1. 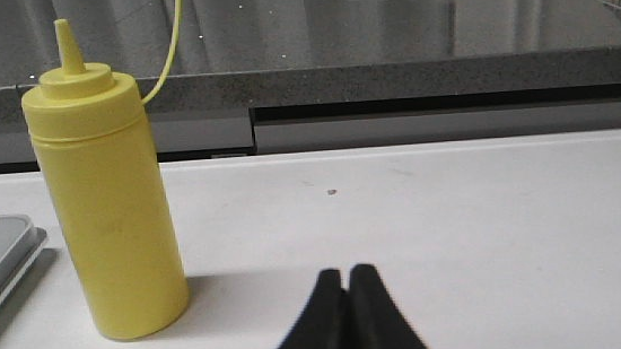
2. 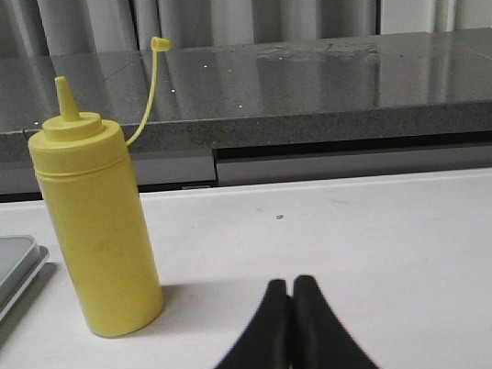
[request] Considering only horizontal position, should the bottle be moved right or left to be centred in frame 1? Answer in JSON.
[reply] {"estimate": "right"}
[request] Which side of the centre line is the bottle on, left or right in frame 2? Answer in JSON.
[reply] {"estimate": "left"}
